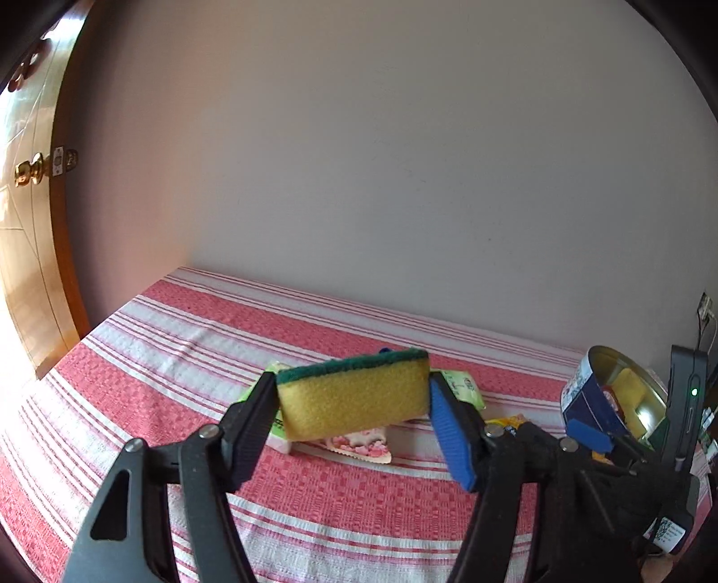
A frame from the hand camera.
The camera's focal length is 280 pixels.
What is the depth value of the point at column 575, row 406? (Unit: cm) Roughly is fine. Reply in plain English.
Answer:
Estimated at 22 cm.
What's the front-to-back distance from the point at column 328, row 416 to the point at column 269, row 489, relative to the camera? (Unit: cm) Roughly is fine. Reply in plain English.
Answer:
Estimated 4 cm.
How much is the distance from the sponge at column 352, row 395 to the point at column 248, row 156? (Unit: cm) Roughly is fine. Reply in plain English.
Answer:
It's about 36 cm.
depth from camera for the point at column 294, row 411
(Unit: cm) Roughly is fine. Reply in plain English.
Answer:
Depth: 10 cm.
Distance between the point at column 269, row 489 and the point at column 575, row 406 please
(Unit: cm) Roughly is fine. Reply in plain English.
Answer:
My estimate is 33 cm.
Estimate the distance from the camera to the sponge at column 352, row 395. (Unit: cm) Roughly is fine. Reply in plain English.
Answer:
About 10 cm.
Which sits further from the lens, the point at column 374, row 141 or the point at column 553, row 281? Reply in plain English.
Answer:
My answer is the point at column 553, row 281.
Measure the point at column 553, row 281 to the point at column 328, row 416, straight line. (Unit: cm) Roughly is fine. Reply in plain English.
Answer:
About 41 cm, straight-line.
